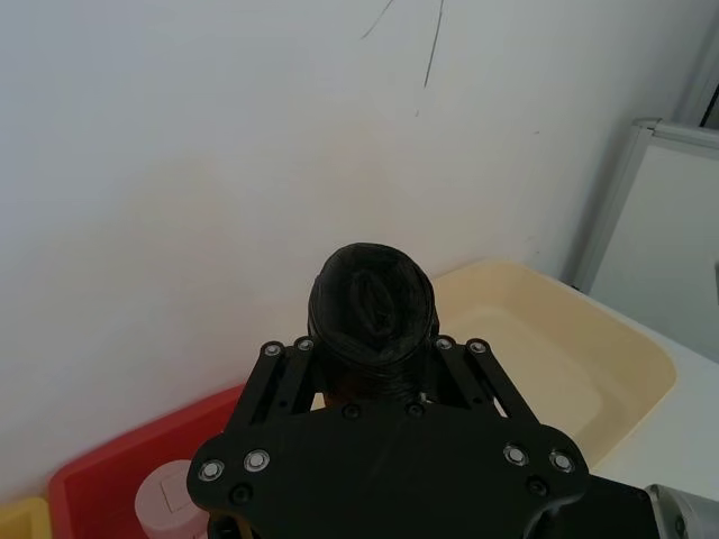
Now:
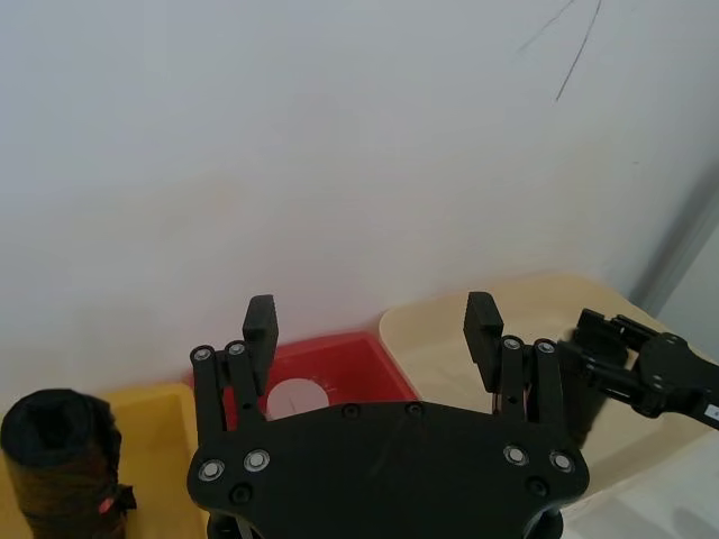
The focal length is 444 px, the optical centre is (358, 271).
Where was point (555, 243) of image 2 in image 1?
[464, 230]
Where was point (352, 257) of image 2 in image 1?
[216, 301]
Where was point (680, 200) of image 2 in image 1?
[588, 160]
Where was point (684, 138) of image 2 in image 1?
[578, 98]
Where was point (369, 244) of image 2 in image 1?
[233, 282]
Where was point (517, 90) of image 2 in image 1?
[371, 79]
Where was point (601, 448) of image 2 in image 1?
hidden
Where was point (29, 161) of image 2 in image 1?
out of view
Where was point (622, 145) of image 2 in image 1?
[513, 116]
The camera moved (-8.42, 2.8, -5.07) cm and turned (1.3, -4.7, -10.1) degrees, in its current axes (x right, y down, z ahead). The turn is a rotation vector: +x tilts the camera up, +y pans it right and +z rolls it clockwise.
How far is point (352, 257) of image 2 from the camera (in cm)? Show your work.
In image 1: (216, 301)
Lens distortion: small
Without the rotation = (216, 301) rotated by (-1.3, 4.7, 10.1) degrees = (251, 289)
Disparity in x = 251 - 352 = -101 px
Pixels from centre = 251 - 358 = -107 px
Depth = (focal length * move right - pixels from centre * move ahead) / disparity = (444 * (-8.42) - (-107) * (-5.07)) / (-101) = (-3738.48 - 542.49) / (-101) = -4280.97 / (-101) = 42.4 cm
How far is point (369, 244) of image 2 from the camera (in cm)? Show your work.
In image 1: (233, 282)
Lens distortion: small
Without the rotation = (233, 282) rotated by (-1.3, 4.7, 10.1) degrees = (270, 273)
Disparity in x = 270 - 369 = -99 px
Pixels from centre = 270 - 358 = -88 px
Depth = (focal length * move right - pixels from centre * move ahead) / disparity = (444 * (-8.42) - (-88) * (-5.07)) / (-99) = (-3738.48 - 446.16) / (-99) = -4184.64 / (-99) = 42.3 cm
